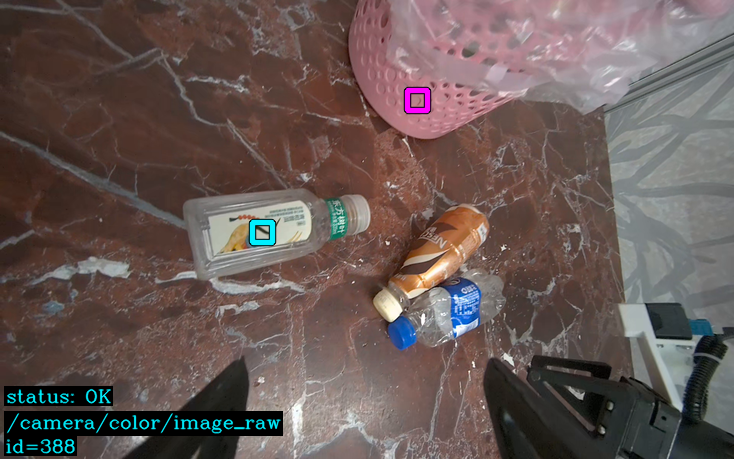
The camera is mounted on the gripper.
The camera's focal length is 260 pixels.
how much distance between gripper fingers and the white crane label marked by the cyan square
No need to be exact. 14 cm
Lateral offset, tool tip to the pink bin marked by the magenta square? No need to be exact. right by 6 cm
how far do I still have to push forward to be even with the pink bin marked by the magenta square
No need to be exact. 25 cm
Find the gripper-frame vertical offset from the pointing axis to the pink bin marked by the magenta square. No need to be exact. up by 8 cm
